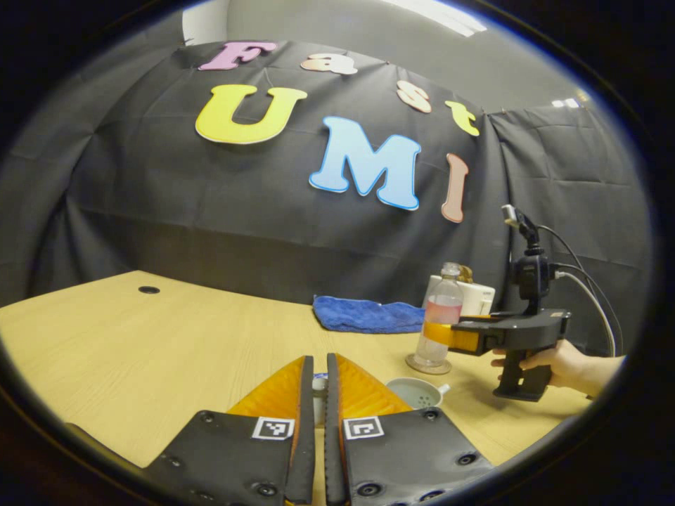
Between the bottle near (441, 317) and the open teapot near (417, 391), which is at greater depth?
In terms of distance to the camera, between the bottle near (441, 317) and the open teapot near (417, 391) the larger belongs to the bottle.
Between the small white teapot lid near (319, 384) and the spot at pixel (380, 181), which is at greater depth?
In terms of distance to the camera, between the small white teapot lid near (319, 384) and the spot at pixel (380, 181) the larger belongs to the spot at pixel (380, 181).
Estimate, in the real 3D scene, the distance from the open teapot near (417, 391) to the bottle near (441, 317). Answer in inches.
A straight line from the open teapot near (417, 391) to the bottle near (441, 317) would be 6.5 in long.
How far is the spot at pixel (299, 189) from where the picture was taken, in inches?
Measured from the camera, the spot at pixel (299, 189) is 25.3 in away.
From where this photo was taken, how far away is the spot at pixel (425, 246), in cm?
Seen from the camera, the spot at pixel (425, 246) lies at a depth of 77.0 cm.
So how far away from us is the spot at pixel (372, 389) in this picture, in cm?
From the viewpoint of this photo, the spot at pixel (372, 389) is 9.2 cm away.
